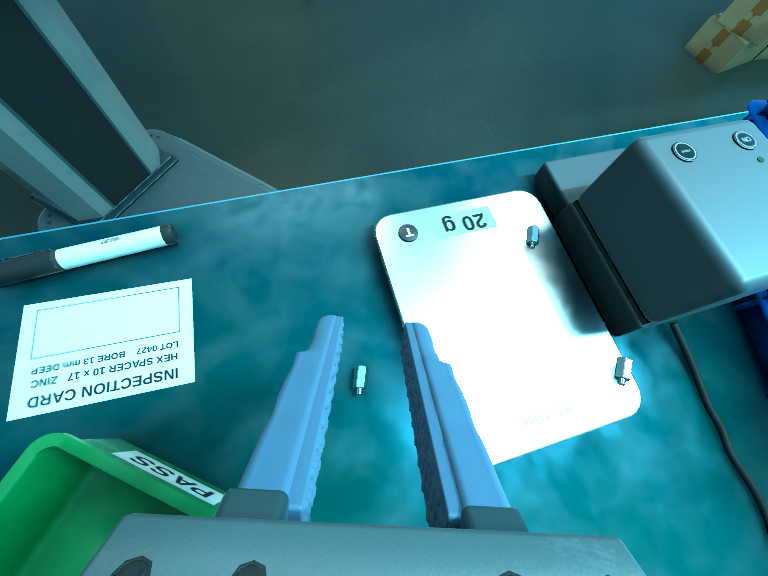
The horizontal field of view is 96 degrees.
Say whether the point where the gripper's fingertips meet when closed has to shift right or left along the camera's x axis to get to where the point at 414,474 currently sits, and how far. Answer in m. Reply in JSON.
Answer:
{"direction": "right", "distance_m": 0.028}

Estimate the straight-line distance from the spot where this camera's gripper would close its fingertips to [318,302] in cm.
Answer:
13.9

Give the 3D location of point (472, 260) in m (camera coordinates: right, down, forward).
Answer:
(0.079, -0.024, 0.305)

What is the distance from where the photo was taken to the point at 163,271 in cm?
29.4

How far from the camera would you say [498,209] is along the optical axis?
329 millimetres

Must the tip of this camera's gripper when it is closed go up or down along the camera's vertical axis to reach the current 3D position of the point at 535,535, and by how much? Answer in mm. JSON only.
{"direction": "down", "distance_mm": 18}

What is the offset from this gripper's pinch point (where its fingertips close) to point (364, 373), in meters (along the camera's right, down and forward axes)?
(-0.010, 0.044, 0.100)

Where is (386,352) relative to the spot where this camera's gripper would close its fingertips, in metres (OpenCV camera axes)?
(0.008, 0.031, 0.118)

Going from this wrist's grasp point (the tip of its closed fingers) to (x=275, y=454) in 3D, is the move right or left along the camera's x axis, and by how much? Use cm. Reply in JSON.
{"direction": "left", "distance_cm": 1.9}

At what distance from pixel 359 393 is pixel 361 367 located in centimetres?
1.9

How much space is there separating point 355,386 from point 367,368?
0.02 meters

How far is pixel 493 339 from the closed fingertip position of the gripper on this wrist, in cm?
14.8

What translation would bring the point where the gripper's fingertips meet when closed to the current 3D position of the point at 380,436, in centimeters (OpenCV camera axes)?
(0.3, 9.0, 9.3)

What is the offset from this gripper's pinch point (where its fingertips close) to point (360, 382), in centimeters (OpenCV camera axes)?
(-1.3, 5.0, 9.7)

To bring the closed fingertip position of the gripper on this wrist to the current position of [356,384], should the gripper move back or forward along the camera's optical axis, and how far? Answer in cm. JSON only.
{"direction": "forward", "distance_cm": 9.7}

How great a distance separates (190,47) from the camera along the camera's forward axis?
146.3 centimetres

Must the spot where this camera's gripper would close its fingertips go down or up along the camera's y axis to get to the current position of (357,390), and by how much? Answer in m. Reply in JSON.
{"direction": "down", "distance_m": 0.056}

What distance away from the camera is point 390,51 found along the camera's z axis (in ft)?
5.15

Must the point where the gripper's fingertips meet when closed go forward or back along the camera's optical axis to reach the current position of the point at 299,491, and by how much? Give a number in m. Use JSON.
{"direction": "back", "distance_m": 0.095}
